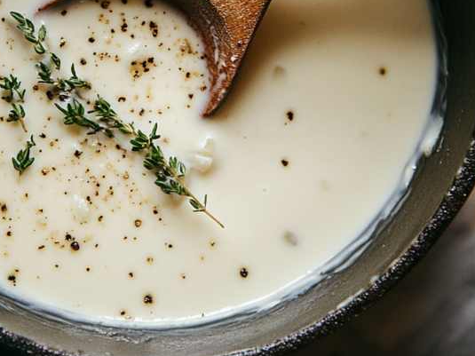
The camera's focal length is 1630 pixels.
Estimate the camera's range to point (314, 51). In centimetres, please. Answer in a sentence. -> That's 41.2 cm.
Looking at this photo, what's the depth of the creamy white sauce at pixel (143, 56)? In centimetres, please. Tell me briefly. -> Around 41.1 cm.
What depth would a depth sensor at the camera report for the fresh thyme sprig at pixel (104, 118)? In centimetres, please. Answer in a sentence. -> Its depth is about 40.5 cm.
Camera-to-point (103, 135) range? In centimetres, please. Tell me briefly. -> Close to 40.9 cm.
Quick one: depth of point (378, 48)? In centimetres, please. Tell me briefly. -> About 41.5 cm from the camera.
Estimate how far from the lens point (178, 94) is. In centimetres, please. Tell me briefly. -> Roughly 41.1 cm from the viewpoint.
